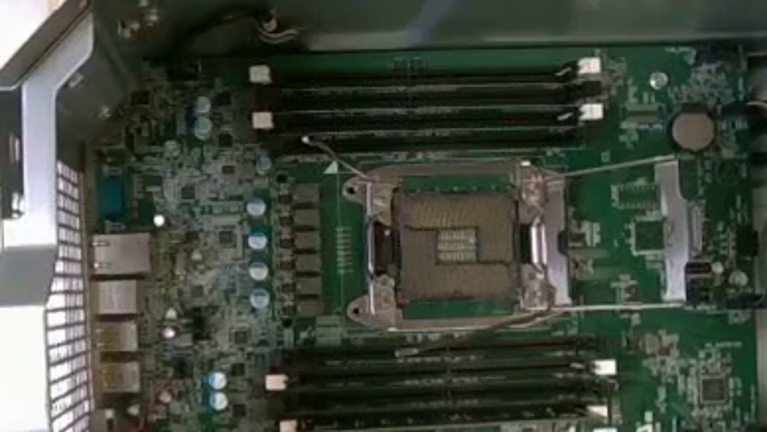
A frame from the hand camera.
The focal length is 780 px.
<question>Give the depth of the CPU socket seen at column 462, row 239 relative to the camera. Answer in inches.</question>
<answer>Around 14.1 in</answer>
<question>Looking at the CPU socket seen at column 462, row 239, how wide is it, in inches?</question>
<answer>Around 3.5 in</answer>
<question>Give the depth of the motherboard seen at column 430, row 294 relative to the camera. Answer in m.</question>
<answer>Around 0.358 m</answer>
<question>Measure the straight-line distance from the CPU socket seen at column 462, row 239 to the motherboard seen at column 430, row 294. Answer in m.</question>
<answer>Around 0.030 m</answer>
